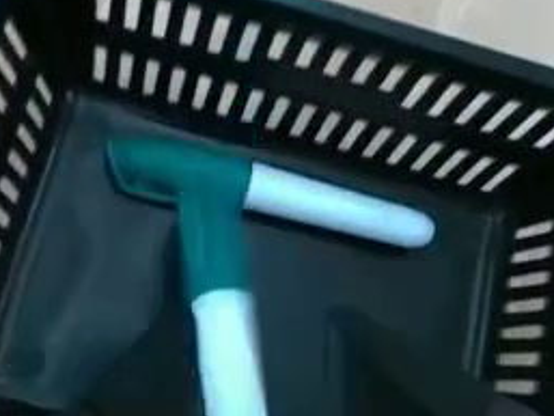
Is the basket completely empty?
No, it isn't.

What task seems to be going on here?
It looks like markers are being put into or taken out of a black basket.

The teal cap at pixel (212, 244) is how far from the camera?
160 millimetres

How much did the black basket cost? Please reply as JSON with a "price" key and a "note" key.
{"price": null, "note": "can't tell from the photo"}

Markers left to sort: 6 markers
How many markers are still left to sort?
6 markers

